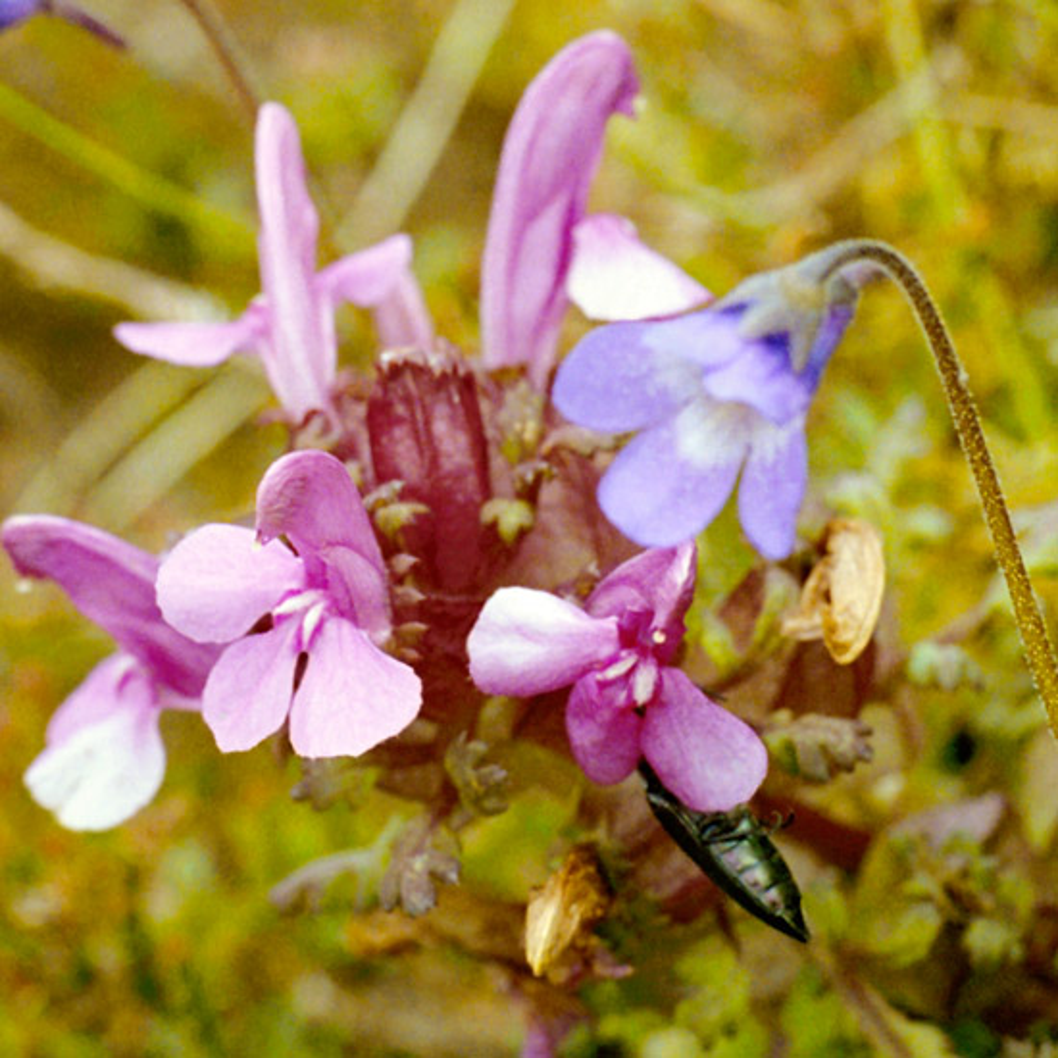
Seen from the camera, the green metallic beetle at column 733, row 856 lies at a depth of three inches.
The camera depth at the hooded petal at column 547, row 197 is three inches.
The Euclidean distance from the green metallic beetle at column 733, row 856 to the hooded petal at column 547, row 197 measures one inch.
The spot at column 472, row 447 appears at a camera distance of three inches.
The brown seed pod at column 843, row 591 sits three inches from the camera.
